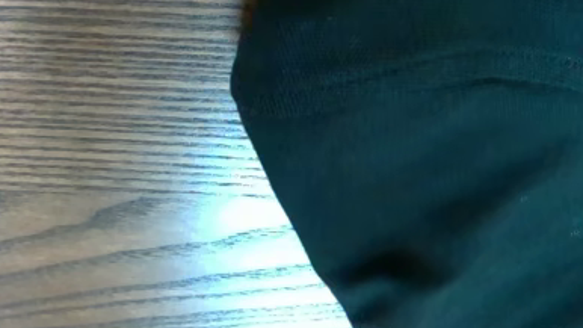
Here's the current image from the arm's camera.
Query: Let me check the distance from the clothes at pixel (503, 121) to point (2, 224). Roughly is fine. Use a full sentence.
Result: As the crow flies, the clothes at pixel (503, 121) to point (2, 224) is 16 centimeters.
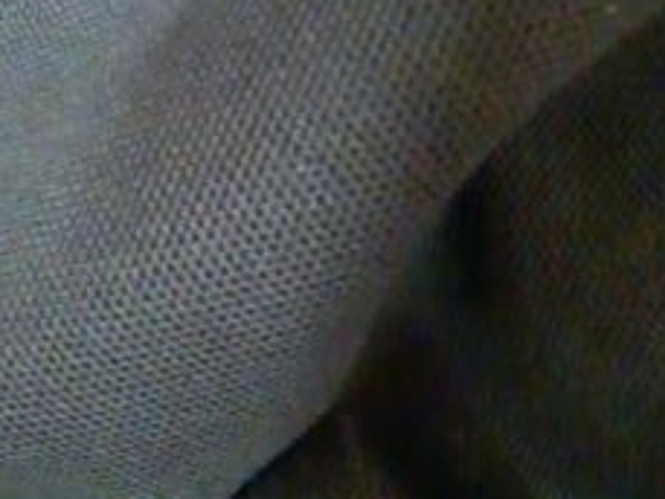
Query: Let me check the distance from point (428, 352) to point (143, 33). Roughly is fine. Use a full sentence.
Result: As the crow flies, point (428, 352) to point (143, 33) is 4 centimeters.
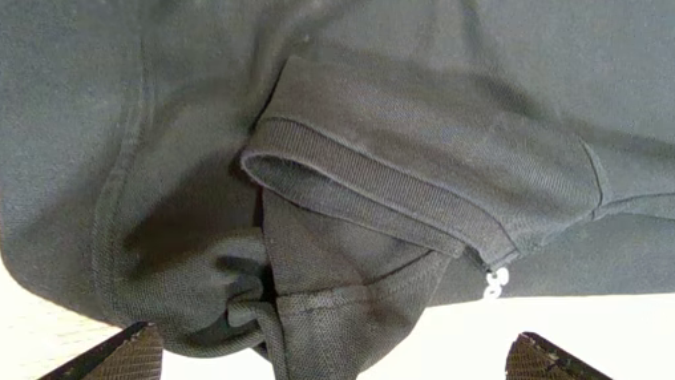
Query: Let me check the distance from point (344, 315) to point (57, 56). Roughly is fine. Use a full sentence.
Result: As the crow flies, point (344, 315) to point (57, 56) is 16 centimeters.
